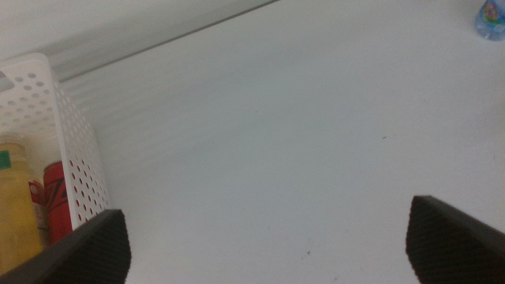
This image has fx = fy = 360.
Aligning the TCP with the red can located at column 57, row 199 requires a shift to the left.
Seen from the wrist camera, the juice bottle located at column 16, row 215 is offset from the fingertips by 27 cm left.
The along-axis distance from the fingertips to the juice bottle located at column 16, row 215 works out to 25 cm.
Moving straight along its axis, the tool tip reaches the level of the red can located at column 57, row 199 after 26 cm.
